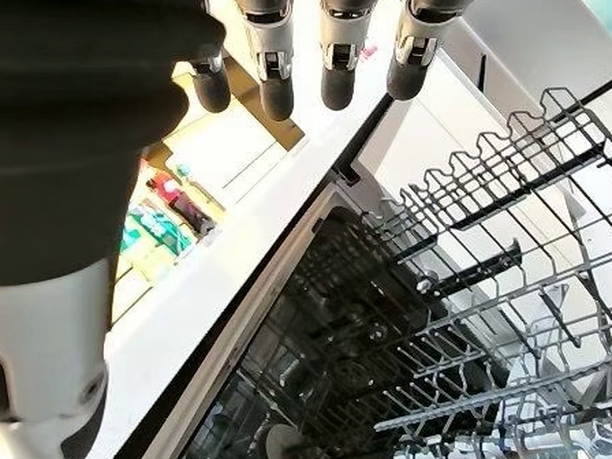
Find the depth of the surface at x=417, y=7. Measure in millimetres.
approximately 128 mm
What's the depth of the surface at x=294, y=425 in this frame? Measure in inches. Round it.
approximately 20 in
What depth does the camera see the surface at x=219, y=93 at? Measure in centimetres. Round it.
approximately 17 cm
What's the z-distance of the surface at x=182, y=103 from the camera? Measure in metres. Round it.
approximately 0.07 m
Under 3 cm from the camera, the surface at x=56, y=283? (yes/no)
no
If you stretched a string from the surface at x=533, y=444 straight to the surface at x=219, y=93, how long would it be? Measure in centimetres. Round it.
approximately 34 cm
